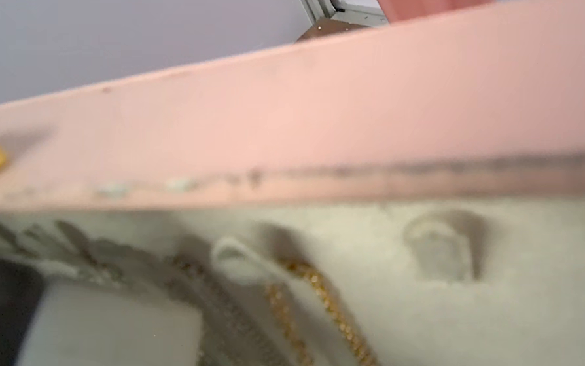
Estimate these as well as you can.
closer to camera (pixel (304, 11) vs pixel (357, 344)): pixel (357, 344)
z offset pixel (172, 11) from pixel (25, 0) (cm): 9
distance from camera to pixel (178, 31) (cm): 59
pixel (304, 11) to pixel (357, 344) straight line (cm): 64
